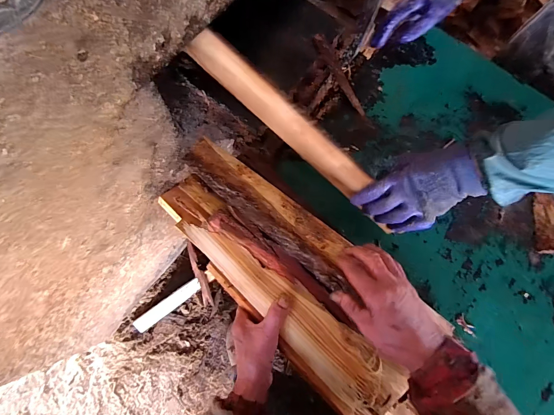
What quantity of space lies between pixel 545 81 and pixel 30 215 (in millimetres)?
1046

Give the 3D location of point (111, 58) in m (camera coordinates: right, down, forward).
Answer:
(-0.210, -0.190, 0.364)

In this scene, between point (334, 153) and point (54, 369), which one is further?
point (54, 369)

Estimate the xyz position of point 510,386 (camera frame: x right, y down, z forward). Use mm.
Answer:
(360, 277, 491)

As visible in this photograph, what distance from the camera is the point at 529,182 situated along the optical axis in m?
0.381

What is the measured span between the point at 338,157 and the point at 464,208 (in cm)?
25.4

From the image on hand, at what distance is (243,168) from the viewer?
467 millimetres

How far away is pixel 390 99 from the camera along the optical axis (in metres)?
0.598

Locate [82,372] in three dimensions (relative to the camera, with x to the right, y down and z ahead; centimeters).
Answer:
(-75.8, 64.0, 112.8)

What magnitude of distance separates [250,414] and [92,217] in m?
0.428

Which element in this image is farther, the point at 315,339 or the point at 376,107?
the point at 376,107

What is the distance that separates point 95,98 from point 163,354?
3.614 ft

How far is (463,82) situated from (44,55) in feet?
2.283

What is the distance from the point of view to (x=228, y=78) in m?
0.516

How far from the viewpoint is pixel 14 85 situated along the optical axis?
0.953ft

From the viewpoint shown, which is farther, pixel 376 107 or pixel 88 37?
pixel 376 107

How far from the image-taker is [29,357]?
0.667 meters

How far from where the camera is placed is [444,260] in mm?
529

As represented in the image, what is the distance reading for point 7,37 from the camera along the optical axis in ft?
0.852

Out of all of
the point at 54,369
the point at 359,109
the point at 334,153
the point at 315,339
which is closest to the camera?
the point at 315,339

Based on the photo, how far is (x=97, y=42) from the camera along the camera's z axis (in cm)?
33.4

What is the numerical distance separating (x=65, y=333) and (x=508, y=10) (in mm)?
1730

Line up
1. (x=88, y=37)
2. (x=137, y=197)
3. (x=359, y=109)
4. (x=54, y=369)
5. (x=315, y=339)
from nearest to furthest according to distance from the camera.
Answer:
(x=88, y=37) → (x=315, y=339) → (x=359, y=109) → (x=137, y=197) → (x=54, y=369)
